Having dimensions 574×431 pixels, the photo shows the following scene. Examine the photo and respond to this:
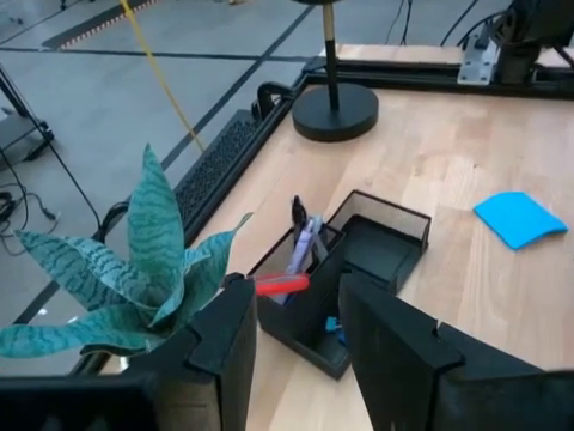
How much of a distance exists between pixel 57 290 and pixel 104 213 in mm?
479

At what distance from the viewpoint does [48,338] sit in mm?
245

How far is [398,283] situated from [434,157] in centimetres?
24.8

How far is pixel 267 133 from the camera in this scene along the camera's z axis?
27.55 inches

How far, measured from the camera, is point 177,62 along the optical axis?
321.6cm

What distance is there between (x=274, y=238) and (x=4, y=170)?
2675mm

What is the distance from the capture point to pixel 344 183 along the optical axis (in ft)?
1.954

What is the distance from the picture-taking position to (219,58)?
3163 mm

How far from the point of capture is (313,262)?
1.354ft

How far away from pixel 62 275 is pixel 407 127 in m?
0.566

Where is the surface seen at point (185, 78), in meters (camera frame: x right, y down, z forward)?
(-0.795, -1.073, 2.987)

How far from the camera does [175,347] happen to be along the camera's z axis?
6.4cm

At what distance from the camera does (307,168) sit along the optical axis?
63.2cm

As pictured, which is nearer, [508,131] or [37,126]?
[508,131]

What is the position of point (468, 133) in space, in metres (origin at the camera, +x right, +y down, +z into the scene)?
(0.287, -0.130, 0.636)

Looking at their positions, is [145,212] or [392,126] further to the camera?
[392,126]

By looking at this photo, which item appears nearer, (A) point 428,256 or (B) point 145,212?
(B) point 145,212
